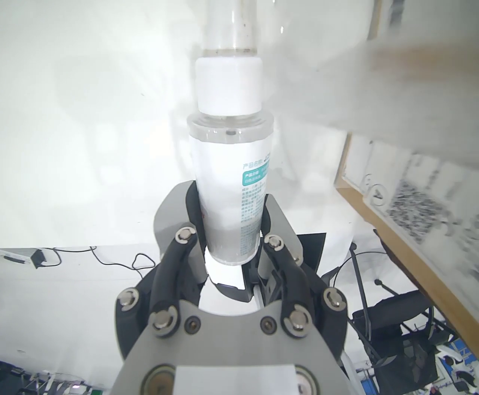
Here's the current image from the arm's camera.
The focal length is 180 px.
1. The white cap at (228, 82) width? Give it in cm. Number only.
2.6
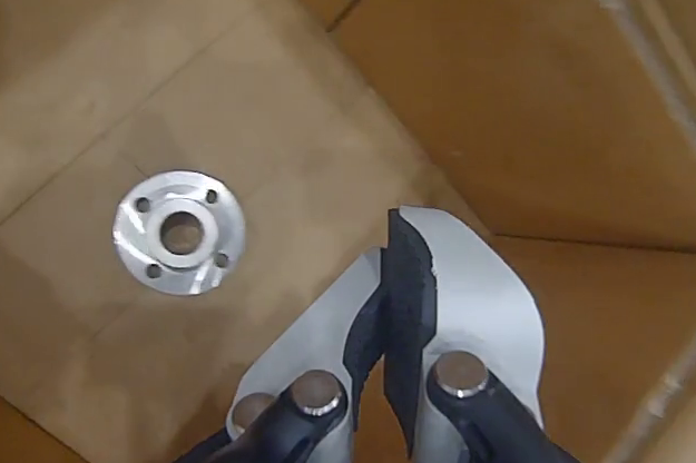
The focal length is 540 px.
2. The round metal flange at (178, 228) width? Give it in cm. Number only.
5.8
